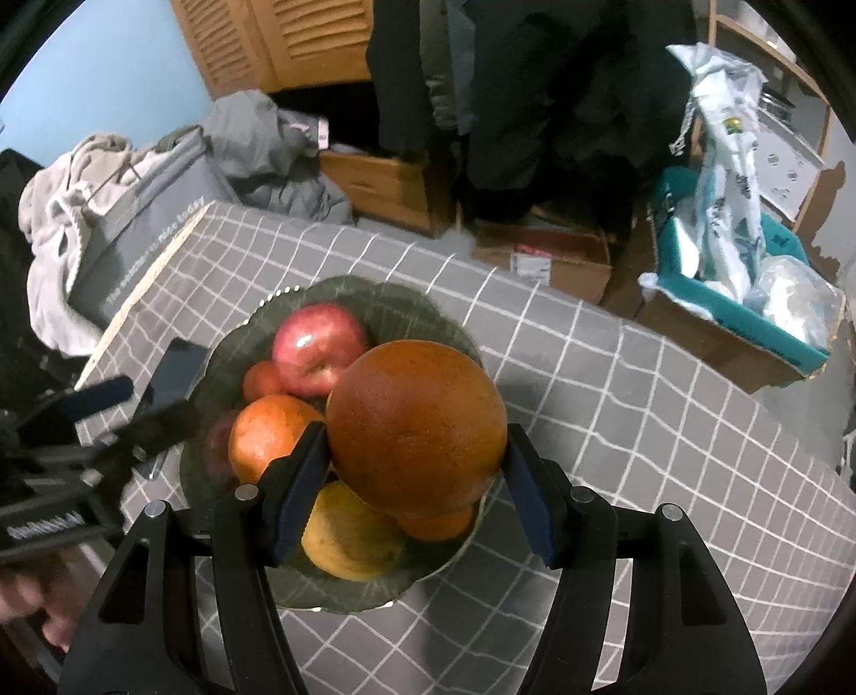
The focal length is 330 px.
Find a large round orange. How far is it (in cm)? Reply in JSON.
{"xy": [416, 423], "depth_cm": 9.0}
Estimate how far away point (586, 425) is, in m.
0.197
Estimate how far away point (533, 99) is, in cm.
30.0
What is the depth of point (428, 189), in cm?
67.3
